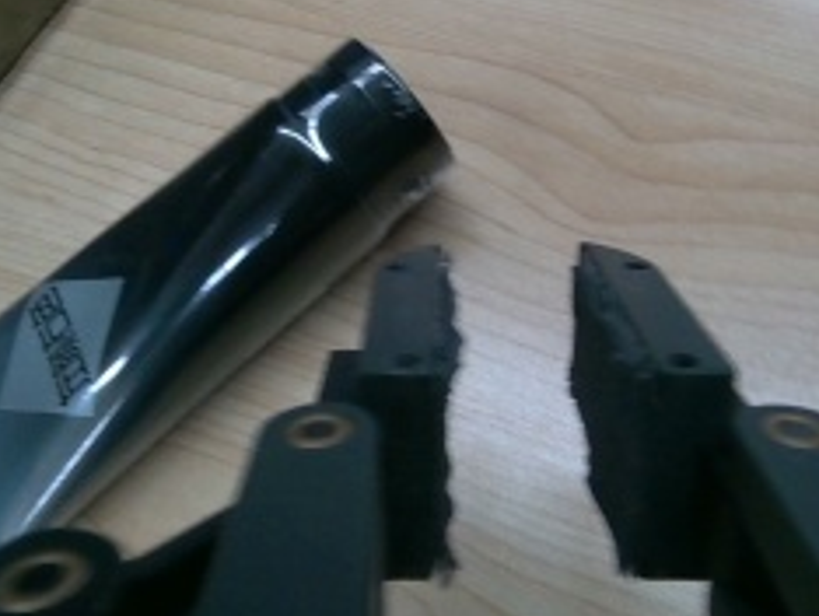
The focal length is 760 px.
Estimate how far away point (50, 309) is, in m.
0.165
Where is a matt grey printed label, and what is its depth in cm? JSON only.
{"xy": [54, 369], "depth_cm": 15.9}
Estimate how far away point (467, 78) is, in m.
0.204
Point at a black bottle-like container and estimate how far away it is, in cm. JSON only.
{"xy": [19, 428], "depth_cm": 15.8}
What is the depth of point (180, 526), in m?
0.160
